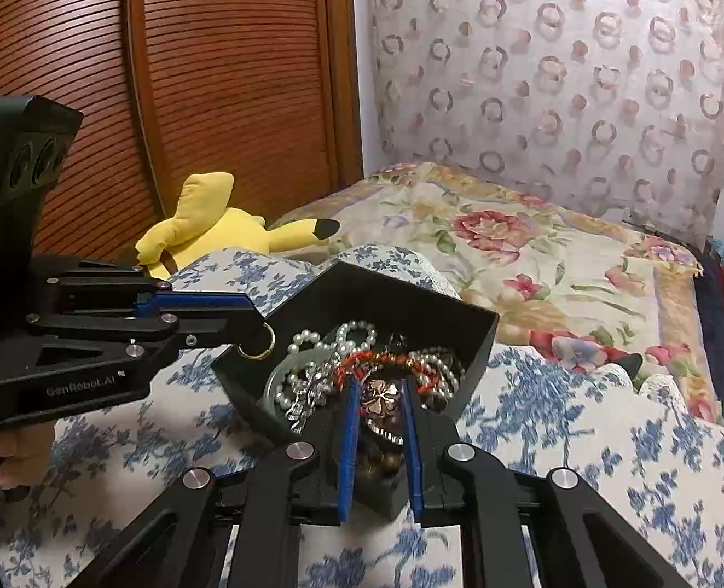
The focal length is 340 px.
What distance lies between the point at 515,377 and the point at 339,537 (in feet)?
0.530

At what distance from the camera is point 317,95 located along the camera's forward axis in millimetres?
1086

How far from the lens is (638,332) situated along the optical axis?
0.577 m

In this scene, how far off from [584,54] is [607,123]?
1.321 feet

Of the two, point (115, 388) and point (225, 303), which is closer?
point (115, 388)

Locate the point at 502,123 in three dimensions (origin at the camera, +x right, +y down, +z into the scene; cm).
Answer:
(78.4, -98.4, 163.0)

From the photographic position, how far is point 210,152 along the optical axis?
0.828 meters

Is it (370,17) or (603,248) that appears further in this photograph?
(370,17)

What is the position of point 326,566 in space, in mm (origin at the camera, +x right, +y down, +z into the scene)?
(-21, 144, 135)

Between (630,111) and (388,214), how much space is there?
4.864ft

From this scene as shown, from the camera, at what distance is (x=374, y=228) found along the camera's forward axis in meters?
0.973

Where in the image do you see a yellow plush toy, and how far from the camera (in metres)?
(206, 225), 0.616 metres

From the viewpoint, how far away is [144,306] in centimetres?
13.3

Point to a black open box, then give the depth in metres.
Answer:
(382,296), 0.247 metres

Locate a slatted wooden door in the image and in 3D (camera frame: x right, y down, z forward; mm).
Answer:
(162, 71), at (-509, -558, 598)

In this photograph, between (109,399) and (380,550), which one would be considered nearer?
(109,399)

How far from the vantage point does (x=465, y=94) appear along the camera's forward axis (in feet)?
5.419

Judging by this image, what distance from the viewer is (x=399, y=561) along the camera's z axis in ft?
0.443

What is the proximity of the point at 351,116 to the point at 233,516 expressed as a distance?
1.732m

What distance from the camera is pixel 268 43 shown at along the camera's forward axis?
0.819 m
